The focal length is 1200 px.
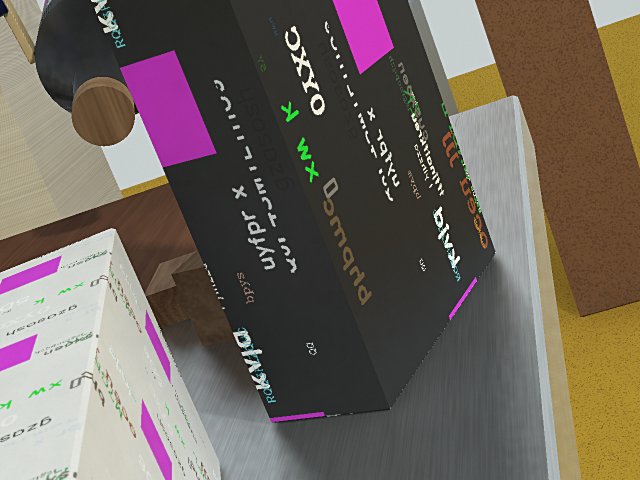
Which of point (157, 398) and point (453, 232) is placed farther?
point (453, 232)

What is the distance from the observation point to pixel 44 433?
17.9 centimetres

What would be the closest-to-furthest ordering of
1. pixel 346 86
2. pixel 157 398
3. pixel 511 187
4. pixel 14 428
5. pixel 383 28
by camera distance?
pixel 14 428, pixel 157 398, pixel 346 86, pixel 383 28, pixel 511 187

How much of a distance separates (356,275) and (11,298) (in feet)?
0.284

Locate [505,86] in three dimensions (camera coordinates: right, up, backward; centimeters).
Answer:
(33.3, 27.6, -215.3)

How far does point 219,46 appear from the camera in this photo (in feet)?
0.923

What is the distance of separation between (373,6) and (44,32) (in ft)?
1.208

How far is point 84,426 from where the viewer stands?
7.01 inches

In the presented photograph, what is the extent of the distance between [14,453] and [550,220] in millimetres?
2107

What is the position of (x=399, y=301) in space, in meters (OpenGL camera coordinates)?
(0.021, -0.016, -0.320)

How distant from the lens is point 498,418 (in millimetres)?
282

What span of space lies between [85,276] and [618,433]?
1.702 m

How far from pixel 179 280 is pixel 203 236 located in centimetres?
9.2

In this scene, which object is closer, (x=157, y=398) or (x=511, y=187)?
(x=157, y=398)

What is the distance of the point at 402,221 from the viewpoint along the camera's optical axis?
1.083ft

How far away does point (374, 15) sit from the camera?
337 millimetres

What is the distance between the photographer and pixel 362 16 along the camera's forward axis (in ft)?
1.086

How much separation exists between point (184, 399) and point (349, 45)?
10.4cm

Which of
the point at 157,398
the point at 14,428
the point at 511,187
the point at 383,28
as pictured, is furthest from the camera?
the point at 511,187

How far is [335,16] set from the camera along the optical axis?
0.318m

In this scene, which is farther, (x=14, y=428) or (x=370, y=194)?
(x=370, y=194)

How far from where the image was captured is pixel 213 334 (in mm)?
400

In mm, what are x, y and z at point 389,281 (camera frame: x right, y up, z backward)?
(18, -11, -317)
